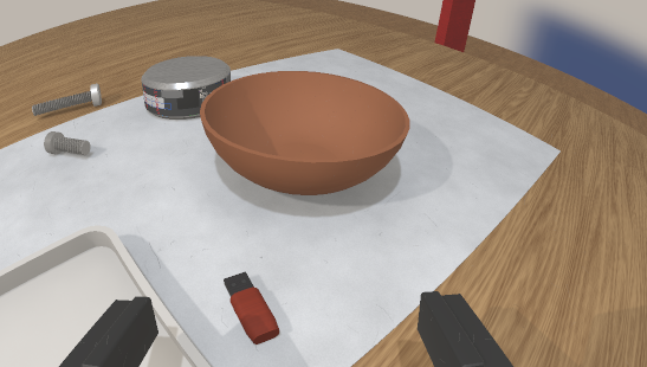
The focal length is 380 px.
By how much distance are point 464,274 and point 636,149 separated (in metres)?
0.42

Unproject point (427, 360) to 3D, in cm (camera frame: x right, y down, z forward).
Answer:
(4.8, 8.1, 15.9)

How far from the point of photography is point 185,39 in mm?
540

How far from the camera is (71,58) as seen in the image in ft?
1.56

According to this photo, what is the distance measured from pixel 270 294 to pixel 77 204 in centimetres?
15.0

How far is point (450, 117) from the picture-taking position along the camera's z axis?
0.38 meters

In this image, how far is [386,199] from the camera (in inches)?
9.98

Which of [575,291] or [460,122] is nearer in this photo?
[575,291]

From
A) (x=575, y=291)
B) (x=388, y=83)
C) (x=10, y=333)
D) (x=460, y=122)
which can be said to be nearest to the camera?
(x=10, y=333)

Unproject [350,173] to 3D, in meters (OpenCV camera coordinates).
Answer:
(0.015, -0.005, 0.206)

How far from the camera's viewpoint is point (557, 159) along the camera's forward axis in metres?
0.34

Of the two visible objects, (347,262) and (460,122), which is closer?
(347,262)

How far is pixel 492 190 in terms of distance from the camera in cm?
27.7

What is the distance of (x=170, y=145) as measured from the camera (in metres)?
0.29

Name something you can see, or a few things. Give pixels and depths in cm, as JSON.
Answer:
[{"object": "bowl", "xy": [304, 130], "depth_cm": 30.4}, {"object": "tray", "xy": [44, 324], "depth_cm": 14.3}, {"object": "plug", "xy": [251, 309], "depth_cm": 16.4}, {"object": "bolt", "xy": [63, 143], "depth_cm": 25.6}, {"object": "can", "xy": [182, 85], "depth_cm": 30.2}]

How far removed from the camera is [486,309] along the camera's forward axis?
0.606ft

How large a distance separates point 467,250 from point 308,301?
105mm

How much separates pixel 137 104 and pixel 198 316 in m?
0.26
